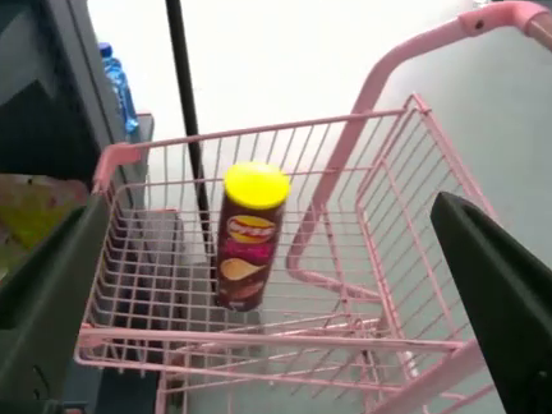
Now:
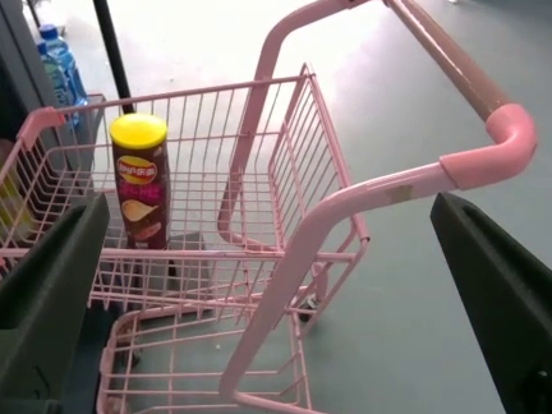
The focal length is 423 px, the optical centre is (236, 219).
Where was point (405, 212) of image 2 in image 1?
hidden
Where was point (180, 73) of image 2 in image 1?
[208, 81]
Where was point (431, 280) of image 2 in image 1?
hidden
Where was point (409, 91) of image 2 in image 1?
[448, 102]
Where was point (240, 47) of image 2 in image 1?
[268, 54]
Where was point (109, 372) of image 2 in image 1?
out of view
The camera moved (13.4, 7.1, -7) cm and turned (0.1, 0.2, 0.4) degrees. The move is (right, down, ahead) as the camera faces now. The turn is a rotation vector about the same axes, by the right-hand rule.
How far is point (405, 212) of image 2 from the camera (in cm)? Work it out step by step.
In image 1: hidden, so can't triangulate
Depth by eye ≈ 138.5 cm
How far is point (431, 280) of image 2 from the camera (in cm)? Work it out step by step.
In image 1: hidden, so can't triangulate
Depth by eye ≈ 122.7 cm
